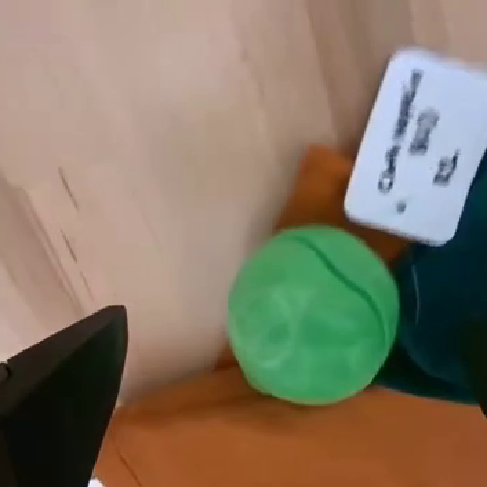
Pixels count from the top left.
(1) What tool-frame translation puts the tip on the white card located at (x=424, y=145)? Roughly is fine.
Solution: You'd move 4 centimeters right, 4 centimeters up and 4 centimeters forward.
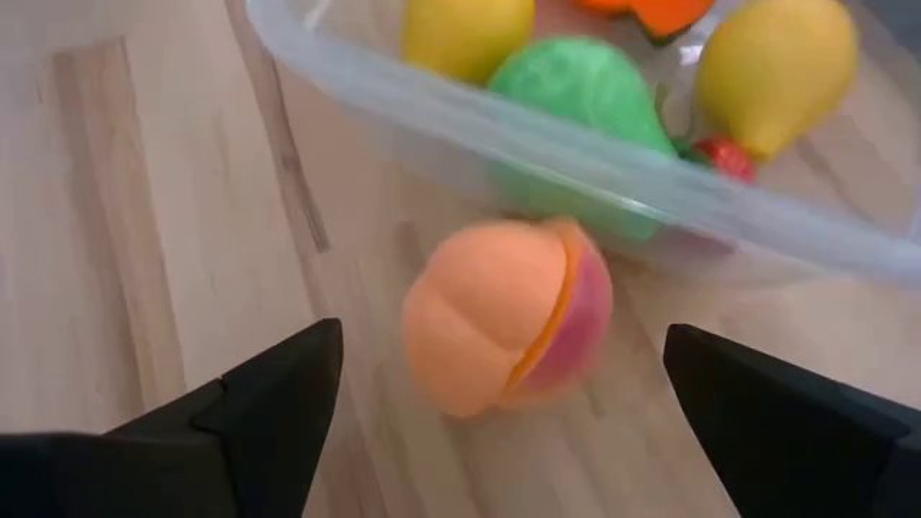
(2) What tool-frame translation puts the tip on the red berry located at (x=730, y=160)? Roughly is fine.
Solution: You'd move 7 centimeters right, 4 centimeters up and 4 centimeters forward.
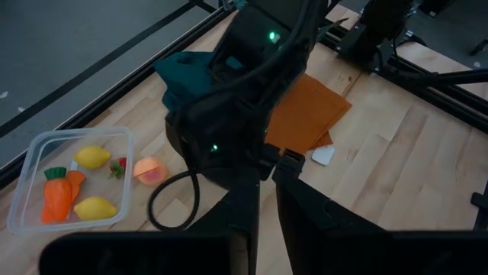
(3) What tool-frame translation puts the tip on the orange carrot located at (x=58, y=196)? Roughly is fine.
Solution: You'd move 33 centimeters left, 17 centimeters down and 26 centimeters forward.
